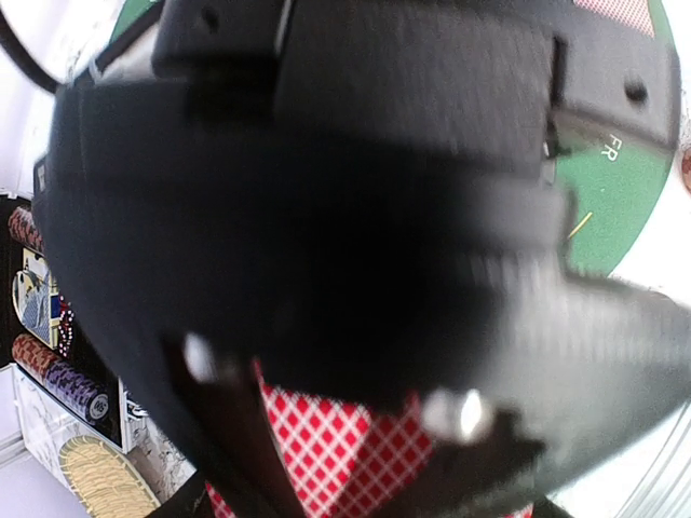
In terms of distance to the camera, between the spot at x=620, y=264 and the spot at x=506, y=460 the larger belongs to the spot at x=620, y=264.
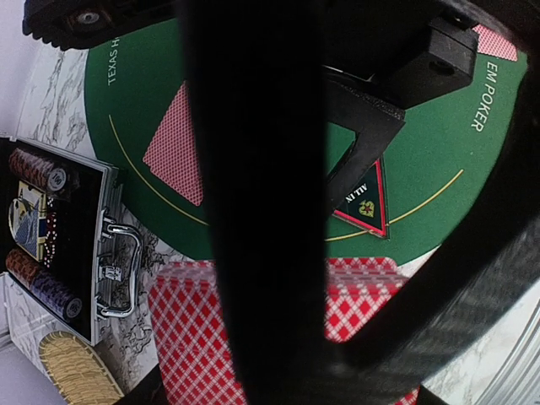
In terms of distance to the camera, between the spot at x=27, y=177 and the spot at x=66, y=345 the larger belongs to the spot at x=66, y=345.
